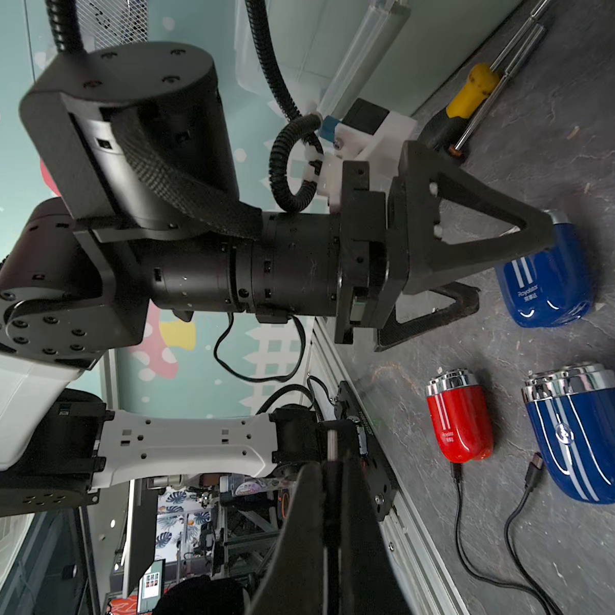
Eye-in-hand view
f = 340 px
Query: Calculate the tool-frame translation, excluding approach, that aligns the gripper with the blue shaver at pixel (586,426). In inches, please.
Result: right: 5.7 inches and down: 2.3 inches
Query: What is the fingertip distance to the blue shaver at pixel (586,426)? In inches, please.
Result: 6.9 inches
